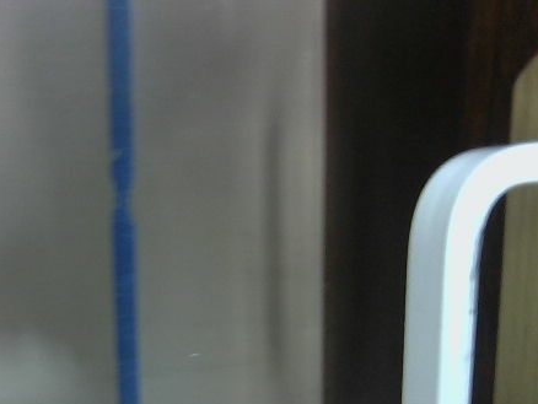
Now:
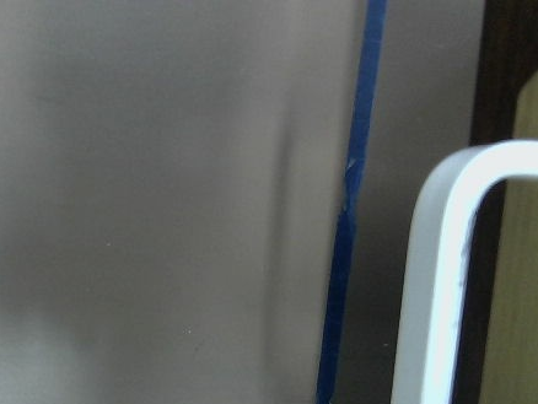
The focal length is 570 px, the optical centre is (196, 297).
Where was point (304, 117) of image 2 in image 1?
[52, 106]
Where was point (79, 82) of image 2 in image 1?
out of view
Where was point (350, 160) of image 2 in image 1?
[119, 150]
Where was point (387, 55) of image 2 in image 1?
[147, 23]
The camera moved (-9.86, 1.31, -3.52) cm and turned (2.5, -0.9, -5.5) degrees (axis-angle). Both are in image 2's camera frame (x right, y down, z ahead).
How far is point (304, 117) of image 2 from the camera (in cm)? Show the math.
Match in image 1: (52, 106)
Lens distortion: small
Without the rotation = (52, 106) rotated by (-2.5, 0.9, 5.5) degrees = (81, 122)
Disparity in x = 81 - 304 = -223 px
Pixels from centre = 81 - 196 = -115 px
Depth = (focal length * move right - pixels from centre * move ahead) / disparity = (570 * (-9.86) - (-115) * (-3.52)) / (-223) = (-5620.2 - 404.8) / (-223) = -6025 / (-223) = 27.0 cm
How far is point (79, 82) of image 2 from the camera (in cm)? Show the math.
Match in image 1: out of view, so can't triangulate
Depth by eye ≈ 24.3 cm
